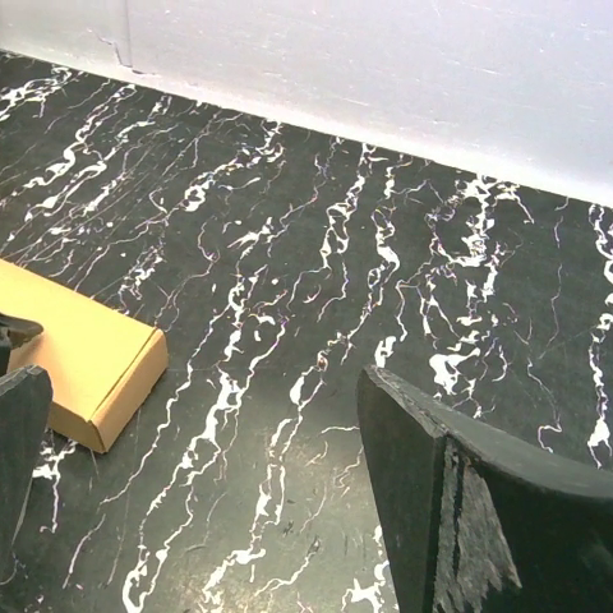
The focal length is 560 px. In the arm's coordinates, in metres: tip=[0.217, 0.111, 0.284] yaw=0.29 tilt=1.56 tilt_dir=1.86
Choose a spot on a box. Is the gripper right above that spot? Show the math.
Box: pixel (101, 351)
Where the gripper would land: (224, 606)
Error right in the picture ≈ -0.091 m
Error up in the picture ≈ 0.166 m
Picture right, in the arm's axes = (cos(yaw), sin(yaw)) = (cos(0.29), sin(0.29)) = (0.958, 0.286)
Picture up, in the arm's axes = (-sin(yaw), cos(yaw)) = (-0.286, 0.958)
Move = error right · picture right + error up · picture up = -0.091 · (0.958, 0.286) + 0.166 · (-0.286, 0.958) = (-0.135, 0.133) m
Goal = tip + move = (0.217, 0.111) + (-0.135, 0.133) = (0.082, 0.244) m
Distance to move = √((-0.135)² + 0.133²) = 0.190 m
Lined up (within 0.02 m)? 0.190 ≥ 0.02, so no
